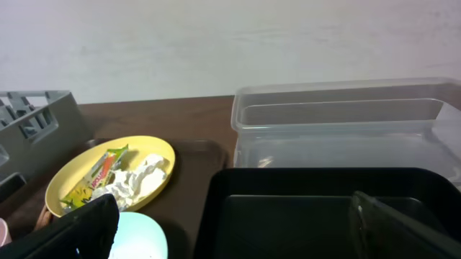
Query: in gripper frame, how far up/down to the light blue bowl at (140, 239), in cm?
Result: 14.6 cm down.
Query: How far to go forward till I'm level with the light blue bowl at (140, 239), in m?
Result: 0.108 m.
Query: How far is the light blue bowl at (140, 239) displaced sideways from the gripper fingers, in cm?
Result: 9.7 cm left.
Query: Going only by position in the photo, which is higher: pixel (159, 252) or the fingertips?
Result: The fingertips.
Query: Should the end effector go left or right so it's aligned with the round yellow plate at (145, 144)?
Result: Left.
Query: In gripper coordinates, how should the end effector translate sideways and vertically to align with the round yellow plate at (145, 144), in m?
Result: 0.152 m left, then 0.131 m down.
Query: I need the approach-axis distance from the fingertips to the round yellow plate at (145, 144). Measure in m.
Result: 0.298 m.
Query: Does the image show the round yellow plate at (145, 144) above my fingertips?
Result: Yes.
